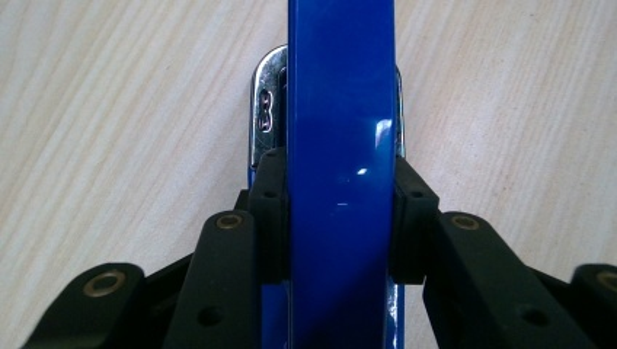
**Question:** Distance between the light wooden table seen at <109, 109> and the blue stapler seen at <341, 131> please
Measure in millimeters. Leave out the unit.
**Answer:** 105

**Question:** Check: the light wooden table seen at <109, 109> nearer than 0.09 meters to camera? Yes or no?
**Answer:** No

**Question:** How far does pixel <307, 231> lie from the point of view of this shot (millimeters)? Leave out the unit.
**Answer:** 79

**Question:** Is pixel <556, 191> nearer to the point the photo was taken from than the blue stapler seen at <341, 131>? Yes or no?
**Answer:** No

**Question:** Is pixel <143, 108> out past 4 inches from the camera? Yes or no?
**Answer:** Yes

